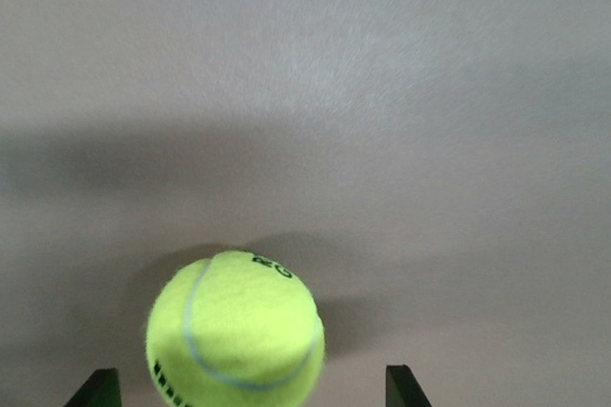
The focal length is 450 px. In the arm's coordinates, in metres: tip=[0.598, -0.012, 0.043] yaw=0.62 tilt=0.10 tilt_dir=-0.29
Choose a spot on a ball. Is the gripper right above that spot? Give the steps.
Ball: at (237, 342)
Going straight down, the gripper lands at: (254, 377)
Error right in the image ≈ -0.006 m
Error up in the image ≈ 0.021 m
Image right, in the arm's axes = (cos(yaw), sin(yaw)) = (cos(0.62), sin(0.62)) = (0.814, 0.581)
Image up, in the arm's axes = (-sin(yaw), cos(yaw)) = (-0.581, 0.814)
Move = error right × image right + error up × image up = -0.006 × (0.814, 0.581) + 0.021 × (-0.581, 0.814) = (-0.017, 0.014) m
New position = tip + move = (0.598, -0.012) + (-0.017, 0.014) = (0.581, 0.002) m
Distance to move = √((-0.017)² + 0.014²) = 0.022 m
Lined up (within 0.02 m)? 0.022 ≥ 0.02, so no
